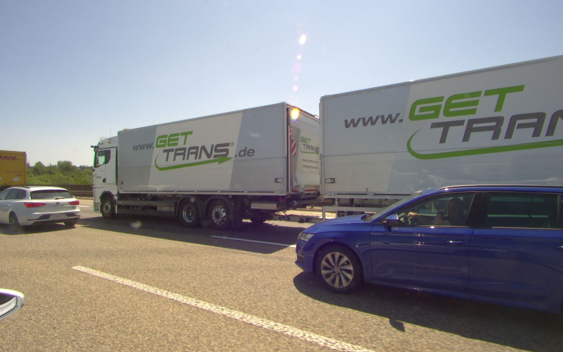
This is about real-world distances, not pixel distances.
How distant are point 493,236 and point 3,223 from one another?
1504 cm

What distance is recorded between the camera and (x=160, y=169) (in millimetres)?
10805

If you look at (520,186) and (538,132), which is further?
(538,132)

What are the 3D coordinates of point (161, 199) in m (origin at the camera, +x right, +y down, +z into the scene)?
(-4.98, 0.93, 12.04)

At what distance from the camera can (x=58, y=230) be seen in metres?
9.38

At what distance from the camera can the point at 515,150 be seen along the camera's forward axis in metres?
5.42

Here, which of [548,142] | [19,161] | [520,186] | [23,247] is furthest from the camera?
[19,161]

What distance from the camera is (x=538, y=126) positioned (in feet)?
17.3

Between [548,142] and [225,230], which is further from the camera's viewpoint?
[225,230]

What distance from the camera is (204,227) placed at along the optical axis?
33.3 feet

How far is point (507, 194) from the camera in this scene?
10.5 feet

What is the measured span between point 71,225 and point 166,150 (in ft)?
14.4

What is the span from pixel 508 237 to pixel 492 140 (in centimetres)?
336

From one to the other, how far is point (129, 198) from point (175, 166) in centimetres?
331

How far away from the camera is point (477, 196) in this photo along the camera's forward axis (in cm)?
328

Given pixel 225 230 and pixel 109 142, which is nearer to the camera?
pixel 225 230

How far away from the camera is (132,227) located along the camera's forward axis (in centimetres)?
1011

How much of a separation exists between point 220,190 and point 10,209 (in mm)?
7032

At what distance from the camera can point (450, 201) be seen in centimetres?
365

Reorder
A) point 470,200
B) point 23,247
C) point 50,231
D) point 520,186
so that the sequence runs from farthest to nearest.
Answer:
point 50,231 → point 23,247 → point 520,186 → point 470,200

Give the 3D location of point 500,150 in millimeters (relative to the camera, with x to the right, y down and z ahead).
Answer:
(4166, -463, 5526)

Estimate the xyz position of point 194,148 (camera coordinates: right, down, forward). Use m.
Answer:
(-2.95, -0.89, 9.89)

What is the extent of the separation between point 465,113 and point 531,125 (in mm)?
1073
